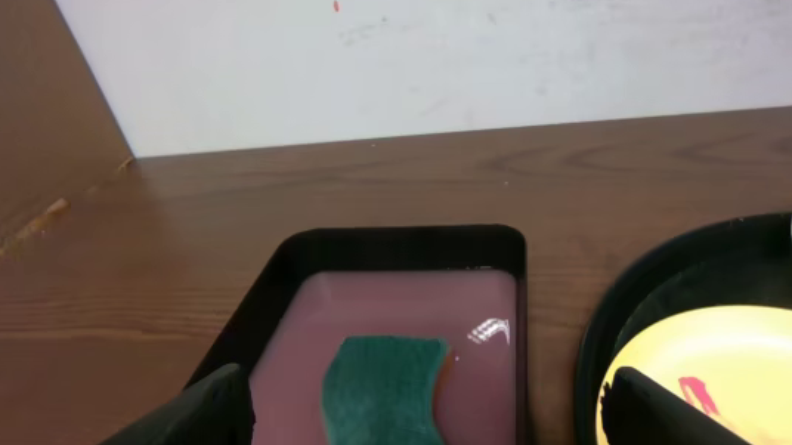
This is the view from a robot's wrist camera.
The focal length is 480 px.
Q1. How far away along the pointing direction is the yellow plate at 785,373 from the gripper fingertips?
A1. 12.5cm

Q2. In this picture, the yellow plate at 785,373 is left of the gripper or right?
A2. Right

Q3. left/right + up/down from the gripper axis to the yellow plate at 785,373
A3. 19.4cm to the right, then 11.5cm down

